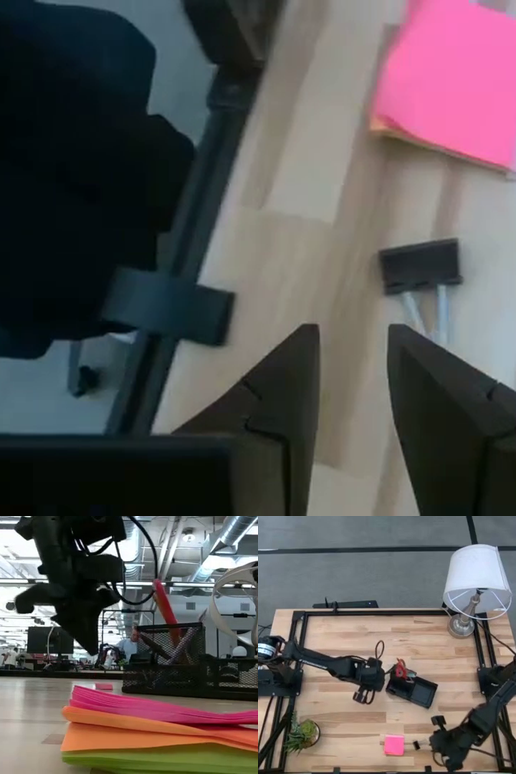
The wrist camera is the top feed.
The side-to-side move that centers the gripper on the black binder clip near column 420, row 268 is 35 millimeters right.
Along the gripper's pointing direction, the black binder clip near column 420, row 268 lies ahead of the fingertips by 85 millimeters.
